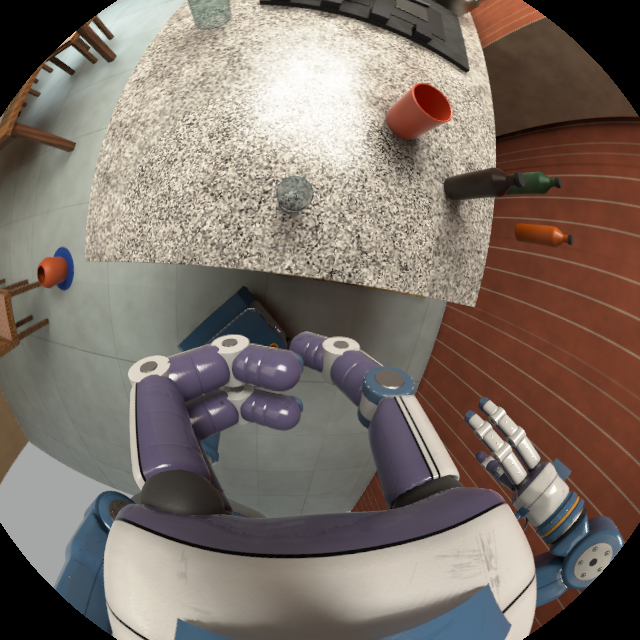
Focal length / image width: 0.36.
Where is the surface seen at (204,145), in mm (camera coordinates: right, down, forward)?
(-236, -357, 328)

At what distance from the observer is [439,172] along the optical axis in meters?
0.43

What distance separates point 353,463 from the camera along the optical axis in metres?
2.15

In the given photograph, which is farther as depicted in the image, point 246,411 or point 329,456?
point 329,456

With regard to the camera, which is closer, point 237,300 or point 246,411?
point 246,411

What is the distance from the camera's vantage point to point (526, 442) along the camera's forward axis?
0.464ft

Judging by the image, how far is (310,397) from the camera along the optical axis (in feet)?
5.61

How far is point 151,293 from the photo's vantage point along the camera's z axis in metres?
1.22

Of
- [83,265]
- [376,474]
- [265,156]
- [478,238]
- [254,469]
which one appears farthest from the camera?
[376,474]

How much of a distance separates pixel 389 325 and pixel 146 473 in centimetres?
169.1

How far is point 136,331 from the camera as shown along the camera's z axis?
1267 millimetres

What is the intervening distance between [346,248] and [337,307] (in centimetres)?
104.6

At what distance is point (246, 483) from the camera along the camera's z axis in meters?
1.99

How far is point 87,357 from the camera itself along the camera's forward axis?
3.974 ft

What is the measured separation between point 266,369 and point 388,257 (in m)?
0.47

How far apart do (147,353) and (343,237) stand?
5.387ft

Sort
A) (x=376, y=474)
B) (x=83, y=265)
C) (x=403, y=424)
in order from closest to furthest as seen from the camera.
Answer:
(x=403, y=424) → (x=83, y=265) → (x=376, y=474)

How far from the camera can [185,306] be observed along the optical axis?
129.9cm

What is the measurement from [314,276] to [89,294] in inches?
72.23

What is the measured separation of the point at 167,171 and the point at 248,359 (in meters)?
0.50

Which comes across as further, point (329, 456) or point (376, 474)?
point (376, 474)

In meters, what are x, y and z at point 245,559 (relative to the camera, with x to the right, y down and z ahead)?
(-0.010, 0.031, 0.017)

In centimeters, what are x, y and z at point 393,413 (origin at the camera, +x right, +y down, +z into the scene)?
(2.3, 3.0, 6.6)
